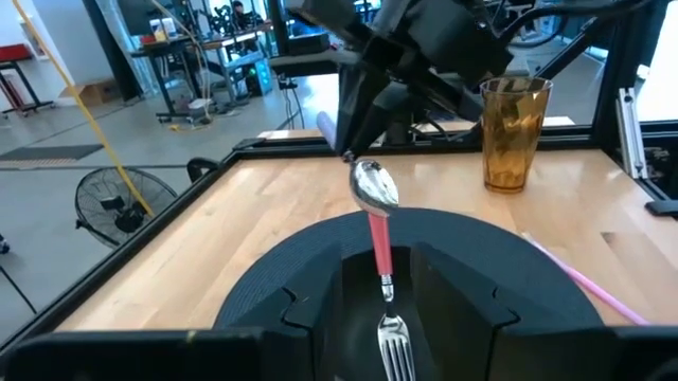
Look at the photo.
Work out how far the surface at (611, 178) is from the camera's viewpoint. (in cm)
I'd say 52cm.
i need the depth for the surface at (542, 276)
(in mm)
Depth: 366mm.
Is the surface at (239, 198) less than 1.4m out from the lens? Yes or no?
yes
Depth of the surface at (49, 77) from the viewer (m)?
Approximately 5.49m.
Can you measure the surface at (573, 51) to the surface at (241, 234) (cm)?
Best guess: 61cm.
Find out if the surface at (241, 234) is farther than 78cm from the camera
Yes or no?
no
